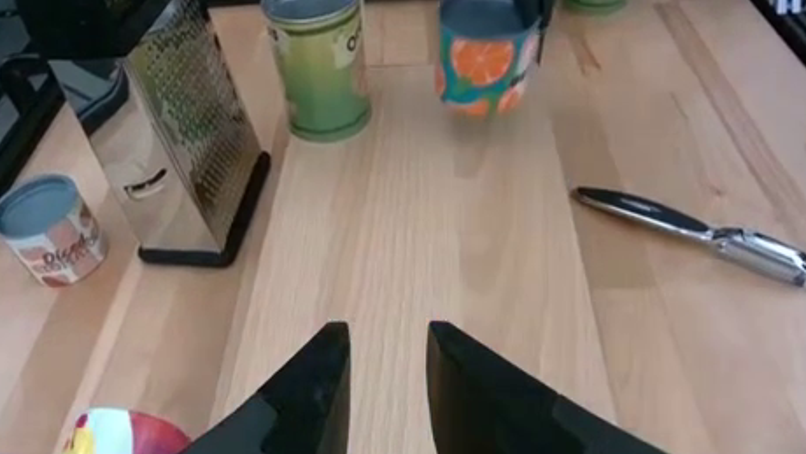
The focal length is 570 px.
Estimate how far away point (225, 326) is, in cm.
38.8
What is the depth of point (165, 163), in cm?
36.0
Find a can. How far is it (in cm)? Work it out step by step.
Pixel: (314, 4)
Edges: (275, 61), (363, 53)
Apparent size = sqrt((363 - 275)^2 + (61 - 53)^2) = 88 px
Real size ≈ 6.3 cm
Depth = focal length * real size / apparent size = 570 * 6.3 / 88 = 40.8 cm
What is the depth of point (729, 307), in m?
0.35
